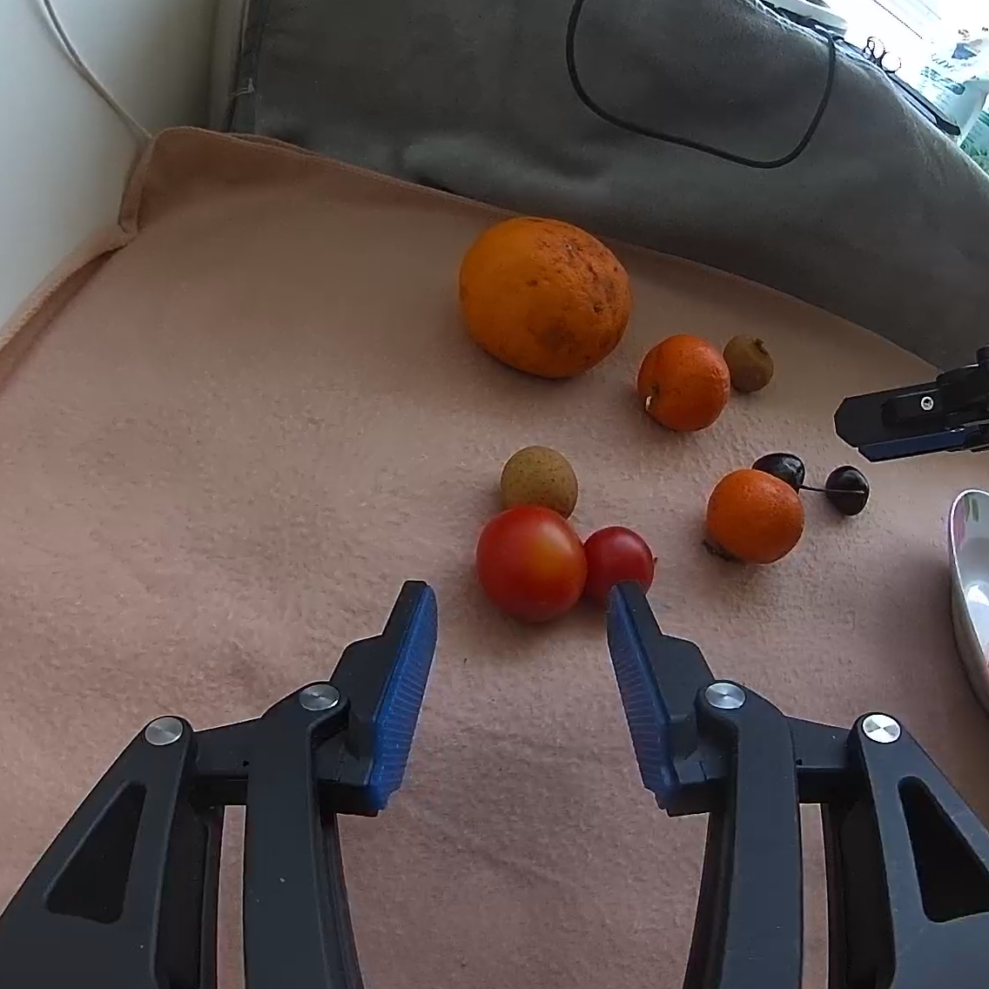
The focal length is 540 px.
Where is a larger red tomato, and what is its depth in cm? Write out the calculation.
Position in the image: (530, 561)
Edge pixels: (504, 511), (557, 617)
Size in the image = √((557 − 504)² + (617 − 511)²) = 119 px
Physical size ≈ 3.3 cm
Depth = focal length × physical size ÷ size in the image = 540 × 3.3 ÷ 119 = 15.0 cm
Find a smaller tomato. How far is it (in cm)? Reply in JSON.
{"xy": [617, 556], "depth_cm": 15.6}
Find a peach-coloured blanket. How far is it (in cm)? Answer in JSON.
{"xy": [191, 481], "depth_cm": 14.4}
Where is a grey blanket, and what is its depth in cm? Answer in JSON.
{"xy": [404, 34], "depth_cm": 22.0}
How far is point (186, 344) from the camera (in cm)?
17.7
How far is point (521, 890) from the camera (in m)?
0.099
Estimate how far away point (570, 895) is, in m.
0.100
